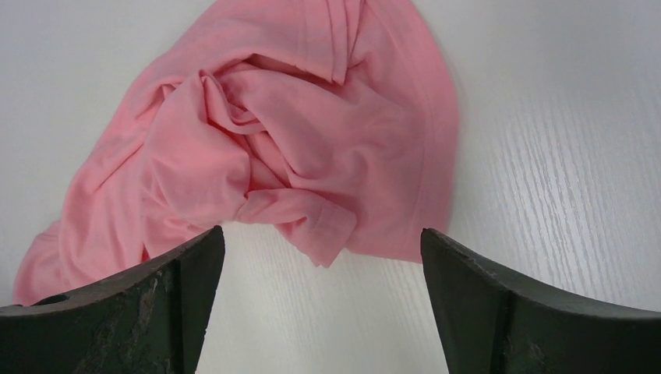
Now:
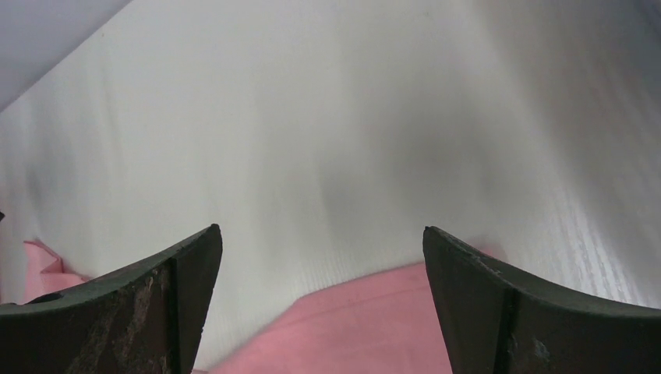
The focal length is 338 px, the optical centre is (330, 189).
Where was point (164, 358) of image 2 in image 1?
on the gripper
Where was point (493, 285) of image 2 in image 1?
on the gripper
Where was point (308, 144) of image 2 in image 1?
out of view
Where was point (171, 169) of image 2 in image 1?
out of view
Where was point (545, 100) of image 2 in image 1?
out of view
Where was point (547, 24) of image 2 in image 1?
out of view
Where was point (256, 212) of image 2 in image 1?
out of view
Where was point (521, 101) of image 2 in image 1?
out of view
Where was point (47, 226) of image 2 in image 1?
out of view
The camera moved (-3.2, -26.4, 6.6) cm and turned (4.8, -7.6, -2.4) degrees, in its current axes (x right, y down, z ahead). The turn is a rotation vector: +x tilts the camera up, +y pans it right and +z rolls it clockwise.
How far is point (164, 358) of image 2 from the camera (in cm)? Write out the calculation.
Match in image 1: it moves with the camera, so can't triangulate
Estimated depth ≈ 9.6 cm
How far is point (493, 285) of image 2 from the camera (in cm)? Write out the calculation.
Match in image 1: it moves with the camera, so can't triangulate
Estimated depth ≈ 8.8 cm
